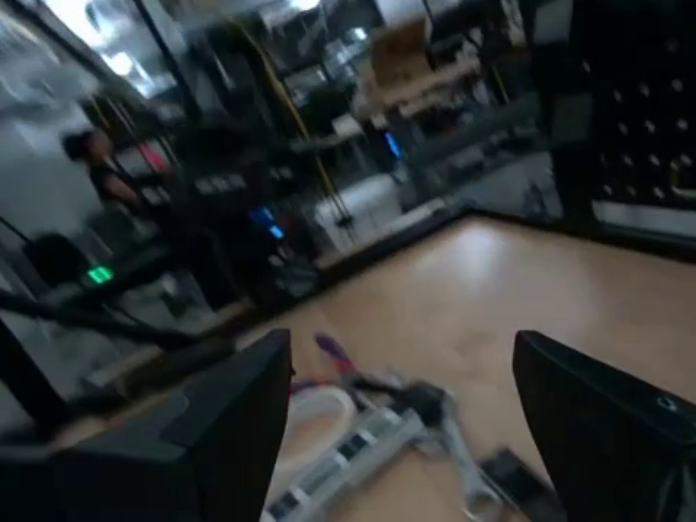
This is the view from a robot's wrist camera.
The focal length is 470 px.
Input: Looking at the image, is the wrench located at 481,499 situated on the gripper's left or right?
[A] right
[B] left
Output: [A]
Input: If the hand keeps moving straight where it points, how far until the fingertips are level with the wrench located at 481,499?
[A] 543 millimetres
[B] 1139 millimetres
[C] 259 millimetres
[D] 123 millimetres
Output: [D]
Input: how far up or down should you move the gripper, in its own frame, to line up on the wrench located at 481,499?
[A] down: 182 millimetres
[B] up: 182 millimetres
Output: [A]
